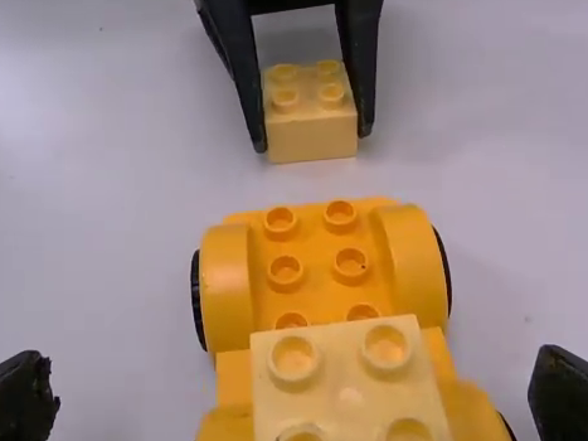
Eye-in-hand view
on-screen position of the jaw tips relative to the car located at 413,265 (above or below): below
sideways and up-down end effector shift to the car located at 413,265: right 0.03 m, then up 0.01 m
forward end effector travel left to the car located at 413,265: 0.02 m
